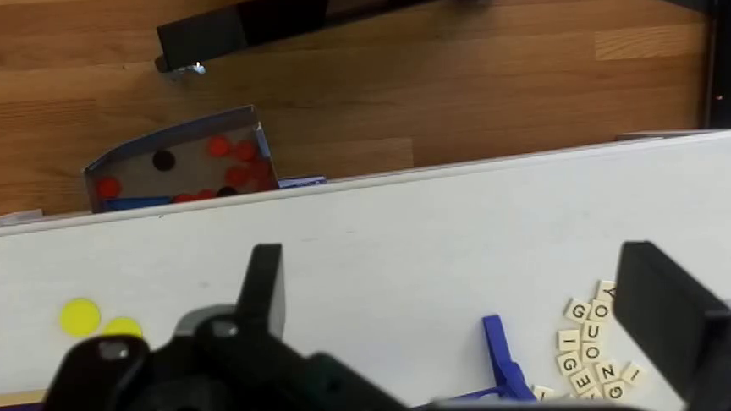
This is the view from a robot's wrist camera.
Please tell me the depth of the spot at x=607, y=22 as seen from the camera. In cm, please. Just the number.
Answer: 119.0
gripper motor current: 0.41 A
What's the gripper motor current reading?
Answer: 0.41 A
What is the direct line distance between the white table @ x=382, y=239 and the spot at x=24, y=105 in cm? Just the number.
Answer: 88.4
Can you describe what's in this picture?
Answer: A view past black gripper fingers of a white surface with game pieces and a blue plastic object on it, and an open box of red and black discs beyond its edge, over a wooden floor.
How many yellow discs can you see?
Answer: There are two yellow discs.
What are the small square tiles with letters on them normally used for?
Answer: They're normally used for spelling out words in a word game.
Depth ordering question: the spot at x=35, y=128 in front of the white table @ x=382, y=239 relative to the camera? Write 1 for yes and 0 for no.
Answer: 0
